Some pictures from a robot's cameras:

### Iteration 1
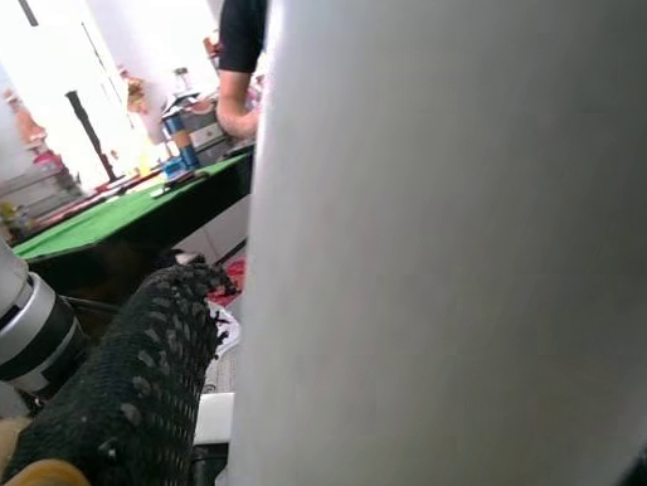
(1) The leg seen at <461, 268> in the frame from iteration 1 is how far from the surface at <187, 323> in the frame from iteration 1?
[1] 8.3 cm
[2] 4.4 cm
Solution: 2

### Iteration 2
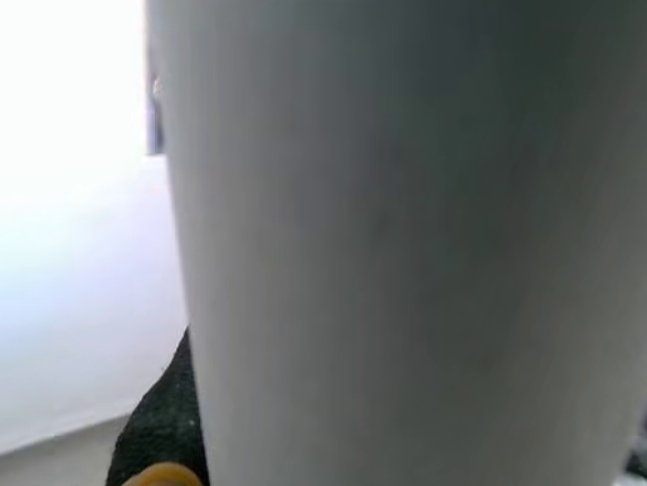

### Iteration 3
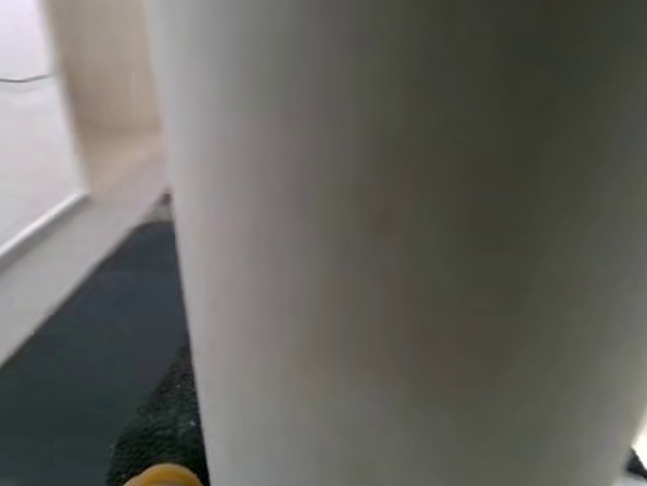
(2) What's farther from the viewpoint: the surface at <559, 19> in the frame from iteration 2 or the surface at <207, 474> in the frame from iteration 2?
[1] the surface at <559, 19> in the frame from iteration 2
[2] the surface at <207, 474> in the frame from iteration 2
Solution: 2
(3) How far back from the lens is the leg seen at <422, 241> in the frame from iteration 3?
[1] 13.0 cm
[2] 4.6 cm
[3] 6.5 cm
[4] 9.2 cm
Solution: 2
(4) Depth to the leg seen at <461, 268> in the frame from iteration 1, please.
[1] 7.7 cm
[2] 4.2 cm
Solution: 2
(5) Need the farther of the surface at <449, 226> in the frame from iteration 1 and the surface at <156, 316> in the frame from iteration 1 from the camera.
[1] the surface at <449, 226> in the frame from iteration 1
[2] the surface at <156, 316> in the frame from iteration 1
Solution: 2
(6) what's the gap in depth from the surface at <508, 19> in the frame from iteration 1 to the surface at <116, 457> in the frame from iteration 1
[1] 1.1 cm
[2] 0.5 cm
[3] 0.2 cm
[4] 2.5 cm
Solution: 4
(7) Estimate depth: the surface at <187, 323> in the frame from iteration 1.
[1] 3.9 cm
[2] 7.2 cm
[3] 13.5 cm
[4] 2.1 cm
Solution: 2
